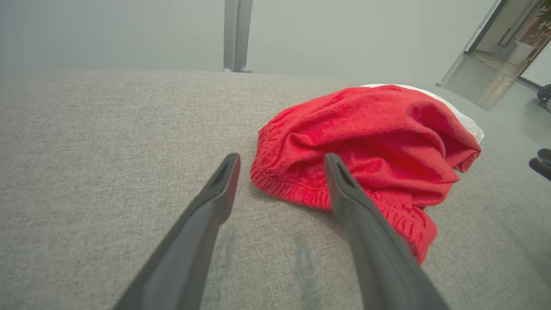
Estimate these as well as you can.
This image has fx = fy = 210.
Could you figure out which of the spot at pixel (351, 287) and the spot at pixel (206, 244) is farther away? Reply in plain English.
Between the spot at pixel (206, 244) and the spot at pixel (351, 287), the one that lies farther from the camera is the spot at pixel (351, 287).
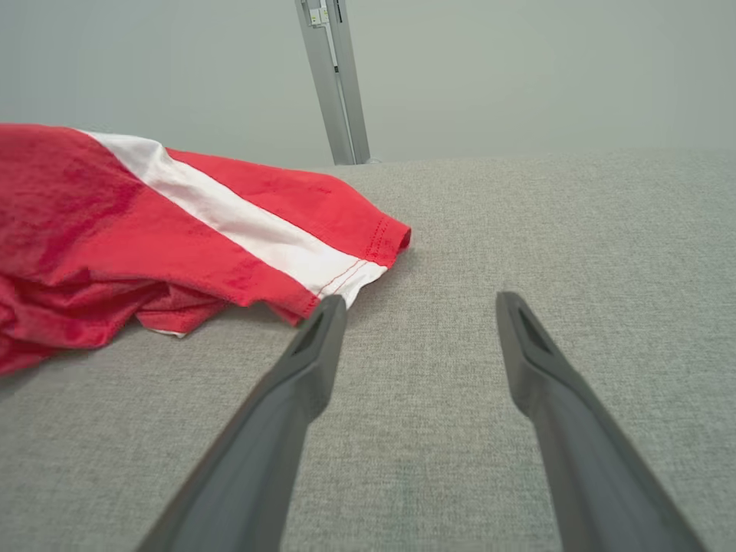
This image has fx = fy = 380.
Could you figure out which of the spot at pixel (367, 119) and the spot at pixel (343, 221) is farther away? Reply in plain English.
Between the spot at pixel (343, 221) and the spot at pixel (367, 119), the one that lies farther from the camera is the spot at pixel (367, 119).
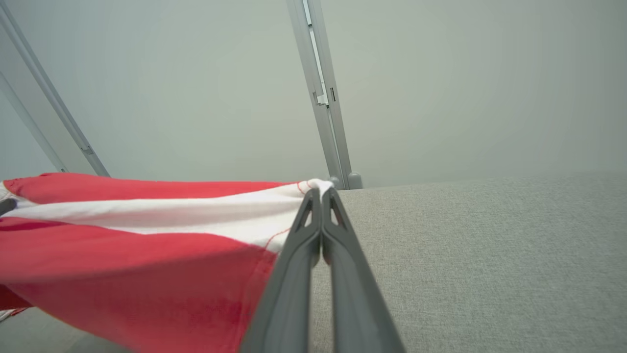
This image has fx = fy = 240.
Could you figure out which of the spot at pixel (59, 106) and the spot at pixel (542, 284) is farther away? Reply in plain English.
Between the spot at pixel (542, 284) and the spot at pixel (59, 106), the one that lies farther from the camera is the spot at pixel (59, 106).
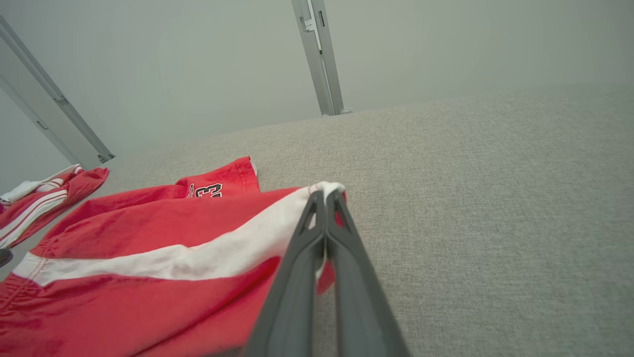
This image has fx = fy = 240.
Could you figure out which of the spot at pixel (489, 175) and the spot at pixel (399, 64) is farther away? Reply in plain English.
Between the spot at pixel (399, 64) and the spot at pixel (489, 175), the one that lies farther from the camera is the spot at pixel (399, 64).
